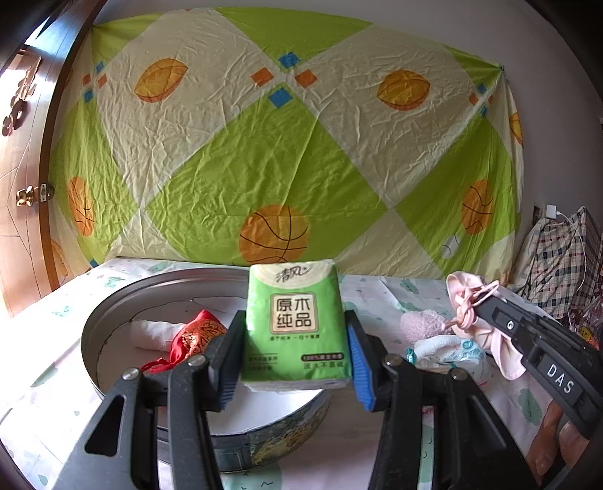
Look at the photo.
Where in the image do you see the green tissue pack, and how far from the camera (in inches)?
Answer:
x=296, y=324, 4.0 inches
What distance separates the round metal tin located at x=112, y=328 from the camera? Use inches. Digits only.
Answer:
8.0
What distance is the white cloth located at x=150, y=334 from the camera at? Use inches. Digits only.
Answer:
8.1
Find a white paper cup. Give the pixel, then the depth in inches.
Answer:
can't see any white paper cup
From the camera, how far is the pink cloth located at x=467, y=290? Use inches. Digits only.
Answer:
5.3
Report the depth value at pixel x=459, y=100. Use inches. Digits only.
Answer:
14.9
